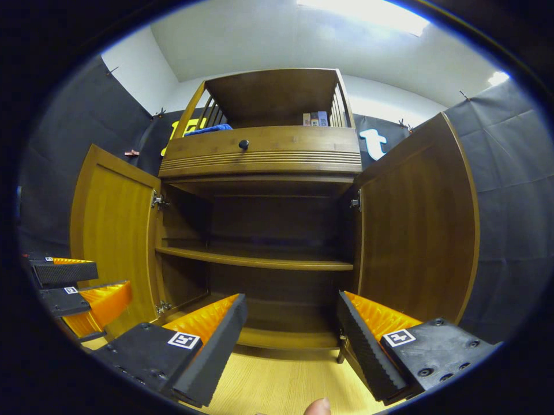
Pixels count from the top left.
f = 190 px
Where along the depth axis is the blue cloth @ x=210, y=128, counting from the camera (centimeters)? The camera is separated from the blue cloth @ x=210, y=128 by 52.3cm.
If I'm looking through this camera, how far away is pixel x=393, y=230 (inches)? The distance between the lens and pixel x=393, y=230 is 9.6in.
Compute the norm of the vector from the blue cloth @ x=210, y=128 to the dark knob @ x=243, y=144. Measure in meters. As the crow flies, the blue cloth @ x=210, y=128 to the dark knob @ x=243, y=144 is 0.194m.
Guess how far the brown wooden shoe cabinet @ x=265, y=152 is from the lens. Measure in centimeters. The distance between the lens and the brown wooden shoe cabinet @ x=265, y=152 is 43.9cm.
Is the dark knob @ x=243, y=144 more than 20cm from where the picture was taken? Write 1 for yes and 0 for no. 1
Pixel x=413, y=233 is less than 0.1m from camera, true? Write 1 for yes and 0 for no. 0
